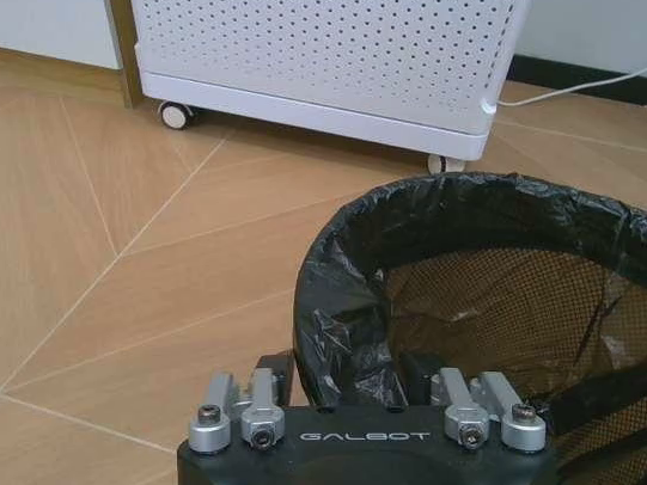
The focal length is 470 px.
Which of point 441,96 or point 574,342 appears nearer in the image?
point 574,342

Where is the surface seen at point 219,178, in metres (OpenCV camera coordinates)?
(-0.161, -0.098, 0.734)

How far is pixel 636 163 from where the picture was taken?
0.881 m

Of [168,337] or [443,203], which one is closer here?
[443,203]

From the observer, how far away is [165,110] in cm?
80.9

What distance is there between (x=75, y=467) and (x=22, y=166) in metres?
0.512

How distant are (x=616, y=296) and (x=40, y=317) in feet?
1.780

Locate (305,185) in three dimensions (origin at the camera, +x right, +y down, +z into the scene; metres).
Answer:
(-0.028, -0.088, 0.739)

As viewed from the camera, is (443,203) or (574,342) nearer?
(443,203)

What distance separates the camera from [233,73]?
2.395 feet

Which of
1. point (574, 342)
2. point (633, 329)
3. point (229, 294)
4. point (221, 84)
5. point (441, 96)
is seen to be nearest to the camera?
point (633, 329)

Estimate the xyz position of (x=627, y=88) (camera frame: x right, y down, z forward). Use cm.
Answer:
(69.0, -34.9, 107.3)

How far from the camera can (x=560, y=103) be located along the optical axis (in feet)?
3.467

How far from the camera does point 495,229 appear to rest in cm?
31.5

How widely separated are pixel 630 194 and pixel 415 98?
0.428 meters

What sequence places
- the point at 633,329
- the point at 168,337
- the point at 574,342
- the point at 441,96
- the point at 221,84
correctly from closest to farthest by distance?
the point at 633,329, the point at 574,342, the point at 168,337, the point at 441,96, the point at 221,84

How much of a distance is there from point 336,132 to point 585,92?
70.4 centimetres

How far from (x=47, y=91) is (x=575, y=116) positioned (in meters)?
1.072

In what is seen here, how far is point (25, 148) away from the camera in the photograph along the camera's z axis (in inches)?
29.84

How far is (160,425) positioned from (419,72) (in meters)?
0.543

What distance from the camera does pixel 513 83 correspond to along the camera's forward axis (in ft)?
3.668

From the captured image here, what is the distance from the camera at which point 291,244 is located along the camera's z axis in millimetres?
635

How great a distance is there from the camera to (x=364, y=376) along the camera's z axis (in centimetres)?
20.5
